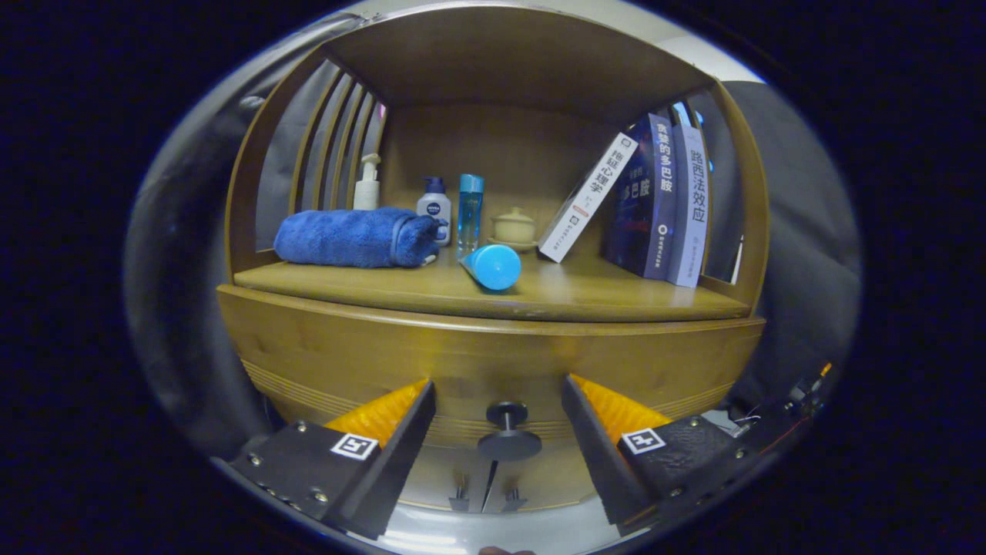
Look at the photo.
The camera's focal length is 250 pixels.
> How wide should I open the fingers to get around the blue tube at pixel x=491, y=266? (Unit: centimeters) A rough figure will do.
approximately 3 cm
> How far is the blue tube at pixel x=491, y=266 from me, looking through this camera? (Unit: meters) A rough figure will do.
approximately 0.16 m
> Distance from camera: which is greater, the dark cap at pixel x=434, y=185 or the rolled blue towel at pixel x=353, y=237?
the dark cap
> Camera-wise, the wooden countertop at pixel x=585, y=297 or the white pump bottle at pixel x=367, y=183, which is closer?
the wooden countertop
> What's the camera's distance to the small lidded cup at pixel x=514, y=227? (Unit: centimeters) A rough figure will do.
approximately 39 cm
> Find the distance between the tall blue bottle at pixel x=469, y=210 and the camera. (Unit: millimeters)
approximately 400 mm
